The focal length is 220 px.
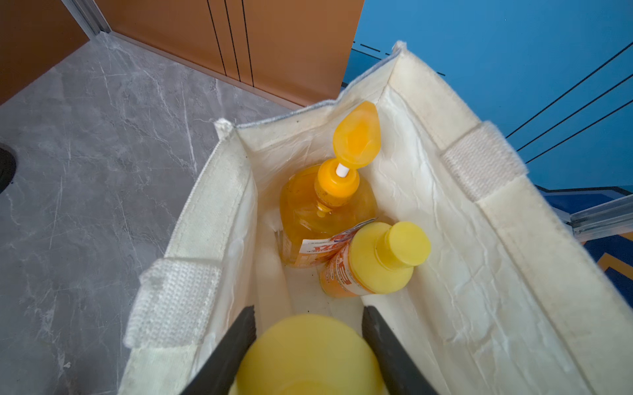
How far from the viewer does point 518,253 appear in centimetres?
12.9

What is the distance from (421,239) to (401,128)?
0.088m

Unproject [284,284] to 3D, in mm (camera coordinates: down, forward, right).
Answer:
(131, 341, -39)

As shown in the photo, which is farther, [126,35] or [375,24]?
[126,35]

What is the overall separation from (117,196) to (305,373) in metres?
0.459

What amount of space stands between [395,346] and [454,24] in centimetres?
40.6

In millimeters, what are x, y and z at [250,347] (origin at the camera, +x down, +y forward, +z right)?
(46, 70, -19)

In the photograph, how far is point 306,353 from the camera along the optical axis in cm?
6.3

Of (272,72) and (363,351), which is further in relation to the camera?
(272,72)

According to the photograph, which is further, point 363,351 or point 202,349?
point 202,349

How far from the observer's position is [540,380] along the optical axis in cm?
12.1

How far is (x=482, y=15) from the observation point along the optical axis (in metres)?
0.295

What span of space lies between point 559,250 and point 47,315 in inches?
21.22

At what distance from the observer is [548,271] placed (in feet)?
0.392

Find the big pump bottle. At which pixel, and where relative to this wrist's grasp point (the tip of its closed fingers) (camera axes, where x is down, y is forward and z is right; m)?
(325,212), offset (-0.035, 0.104, 0.014)

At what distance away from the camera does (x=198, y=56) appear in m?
0.532

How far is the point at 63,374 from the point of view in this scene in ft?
0.918

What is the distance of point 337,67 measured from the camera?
1.402ft
